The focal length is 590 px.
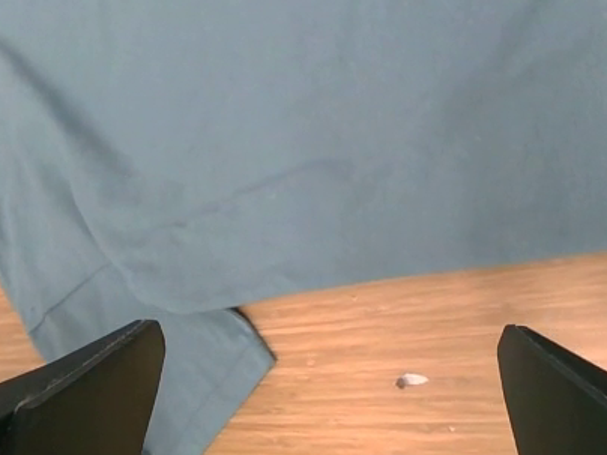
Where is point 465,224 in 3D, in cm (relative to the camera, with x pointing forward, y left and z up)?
(32.9, -9.1, 0.1)

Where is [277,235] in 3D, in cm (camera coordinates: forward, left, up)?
(39.9, 1.7, -0.6)

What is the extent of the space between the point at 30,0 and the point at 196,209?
0.847 ft

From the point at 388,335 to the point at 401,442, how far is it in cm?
6.7

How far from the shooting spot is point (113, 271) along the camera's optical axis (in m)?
0.490

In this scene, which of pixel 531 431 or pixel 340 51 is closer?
pixel 531 431

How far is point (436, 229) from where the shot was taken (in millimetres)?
338

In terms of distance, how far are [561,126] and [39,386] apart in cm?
27.9

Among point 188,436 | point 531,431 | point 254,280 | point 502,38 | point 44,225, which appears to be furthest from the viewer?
point 44,225

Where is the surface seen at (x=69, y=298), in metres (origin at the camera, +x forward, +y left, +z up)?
(0.523, 0.204, -0.062)

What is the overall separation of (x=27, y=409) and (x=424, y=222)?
280mm

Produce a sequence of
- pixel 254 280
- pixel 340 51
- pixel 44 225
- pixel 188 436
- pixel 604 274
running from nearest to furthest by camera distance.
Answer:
1. pixel 604 274
2. pixel 340 51
3. pixel 254 280
4. pixel 188 436
5. pixel 44 225

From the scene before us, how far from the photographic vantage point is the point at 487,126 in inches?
12.60

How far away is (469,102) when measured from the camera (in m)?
0.325

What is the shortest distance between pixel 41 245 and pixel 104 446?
1.544 feet

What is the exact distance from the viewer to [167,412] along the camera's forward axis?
0.463 metres

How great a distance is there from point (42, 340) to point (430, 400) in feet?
1.232

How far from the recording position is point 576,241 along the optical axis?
297 millimetres

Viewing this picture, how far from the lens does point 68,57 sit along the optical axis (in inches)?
19.99

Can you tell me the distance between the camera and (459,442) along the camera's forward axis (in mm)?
335

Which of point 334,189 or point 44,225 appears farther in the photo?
point 44,225

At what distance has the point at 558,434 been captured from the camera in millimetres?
104

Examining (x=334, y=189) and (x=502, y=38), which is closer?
(x=502, y=38)
